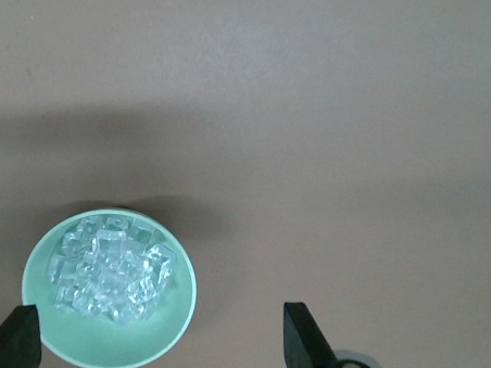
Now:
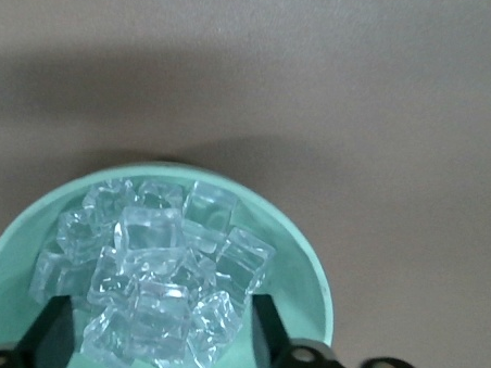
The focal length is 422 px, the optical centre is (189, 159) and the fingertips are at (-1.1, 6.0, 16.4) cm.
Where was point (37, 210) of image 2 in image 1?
[52, 232]
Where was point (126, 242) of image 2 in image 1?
[98, 248]
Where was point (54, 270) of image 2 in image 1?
[60, 264]
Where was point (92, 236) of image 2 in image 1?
[81, 245]
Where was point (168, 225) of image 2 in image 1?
[120, 240]
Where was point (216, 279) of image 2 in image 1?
[144, 268]
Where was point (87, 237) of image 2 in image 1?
[78, 246]
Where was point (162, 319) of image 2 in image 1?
[115, 288]
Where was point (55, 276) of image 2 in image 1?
[61, 267]
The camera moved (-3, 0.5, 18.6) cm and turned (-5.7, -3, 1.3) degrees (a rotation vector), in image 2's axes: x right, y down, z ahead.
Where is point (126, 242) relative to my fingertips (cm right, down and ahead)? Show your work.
Match in image 1: (98, 248)
Lens distortion: small
Without the rotation = (98, 248) rotated by (5.7, 3, -1.3) degrees = (124, 206)
Disparity in y = 206 - 242 = -36 px
Pixels from centre = 206 - 159 = 47 px
Depth = (focal length * move down - pixels from centre * move ahead) / disparity = (422 * 0.5 - 47 * 18.6) / (-36) = (211 - 874.2) / (-36) = -663.2 / (-36) = 18.4 cm
Right of the camera = (x - centre x) * depth / focal length = (126 - 189) * 18.4 / 422 = -2.7 cm
Down from the camera = (y - centre y) * depth / focal length = (242 - 159) * 18.4 / 422 = 3.6 cm
Offset = (right, down, depth) - fingertips = (-2.7, 3.6, 18.4) - (-1.1, 6.0, 16.4) = (-1.6, -2.4, 2.0) cm
Would the fingertips close on that exact spot? no
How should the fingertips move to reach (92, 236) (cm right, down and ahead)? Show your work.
Match in image 1: (81, 245)
Lens distortion: small
Without the rotation = (81, 245) rotated by (5.7, 3, -1.3) degrees = (107, 203)
Disparity in y = 203 - 236 = -33 px
Pixels from centre = 203 - 159 = 44 px
Depth = (focal length * move down - pixels from centre * move ahead) / disparity = (422 * 0.5 - 44 * 18.6) / (-33) = (211 - 818.4) / (-33) = -607.4 / (-33) = 18.4 cm
Right of the camera = (x - centre x) * depth / focal length = (92 - 189) * 18.4 / 422 = -4.2 cm
Down from the camera = (y - centre y) * depth / focal length = (236 - 159) * 18.4 / 422 = 3.4 cm
Offset = (right, down, depth) - fingertips = (-4.2, 3.4, 18.4) - (-1.1, 6.0, 16.4) = (-3.1, -2.6, 2.0) cm
Would the fingertips close on that exact spot? no
